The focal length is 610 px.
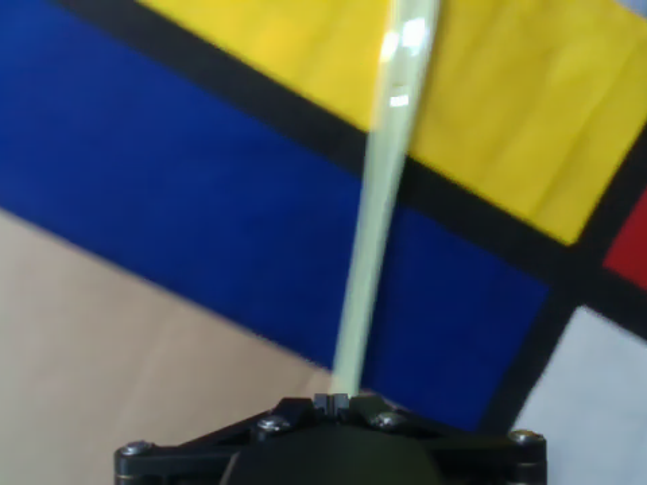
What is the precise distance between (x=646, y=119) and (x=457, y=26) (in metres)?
0.120

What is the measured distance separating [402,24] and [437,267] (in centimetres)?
13.8

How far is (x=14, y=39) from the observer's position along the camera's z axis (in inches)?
13.46

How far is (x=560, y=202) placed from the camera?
1.127 feet

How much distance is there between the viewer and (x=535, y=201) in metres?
0.344

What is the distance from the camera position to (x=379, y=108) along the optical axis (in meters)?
0.342

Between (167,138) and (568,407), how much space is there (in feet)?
0.893

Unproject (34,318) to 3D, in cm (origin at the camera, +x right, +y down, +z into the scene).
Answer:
(-15.7, 4.1, 33.8)

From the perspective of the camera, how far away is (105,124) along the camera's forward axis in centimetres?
34.2

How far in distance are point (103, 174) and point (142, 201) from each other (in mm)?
26

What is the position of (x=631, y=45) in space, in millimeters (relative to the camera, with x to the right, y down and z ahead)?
(175, -112, 342)

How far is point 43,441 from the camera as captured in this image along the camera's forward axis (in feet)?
1.105

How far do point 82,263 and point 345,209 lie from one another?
0.484 feet

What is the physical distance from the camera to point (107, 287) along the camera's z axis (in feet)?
1.113

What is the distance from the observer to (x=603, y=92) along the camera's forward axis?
34.2 cm

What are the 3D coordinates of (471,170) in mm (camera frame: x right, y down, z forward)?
(84, -41, 343)

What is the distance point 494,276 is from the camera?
13.53 inches

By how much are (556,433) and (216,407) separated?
0.628 feet
